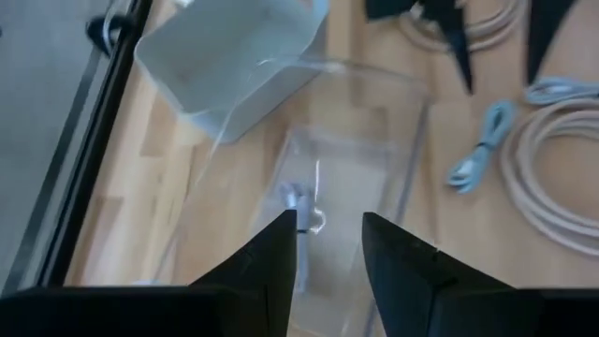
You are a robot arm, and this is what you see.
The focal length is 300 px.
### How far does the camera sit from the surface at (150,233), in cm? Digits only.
34.4

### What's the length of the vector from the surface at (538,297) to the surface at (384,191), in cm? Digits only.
28.2

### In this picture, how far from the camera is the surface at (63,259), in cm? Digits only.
33.8

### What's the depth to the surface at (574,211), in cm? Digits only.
27.5

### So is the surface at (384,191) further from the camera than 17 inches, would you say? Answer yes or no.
No.

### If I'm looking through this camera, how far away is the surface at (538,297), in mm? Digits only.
35

